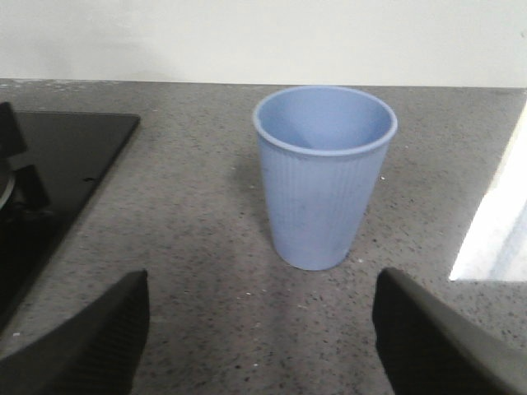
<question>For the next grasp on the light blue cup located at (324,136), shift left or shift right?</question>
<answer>Confirmed: right.</answer>
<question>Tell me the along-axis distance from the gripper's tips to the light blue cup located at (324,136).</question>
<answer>Something like 0.166 metres.</answer>
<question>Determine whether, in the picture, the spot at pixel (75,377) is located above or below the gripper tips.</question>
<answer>The spot at pixel (75,377) appears below the gripper tips in the picture.</answer>
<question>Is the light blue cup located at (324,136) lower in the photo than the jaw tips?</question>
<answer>No.</answer>
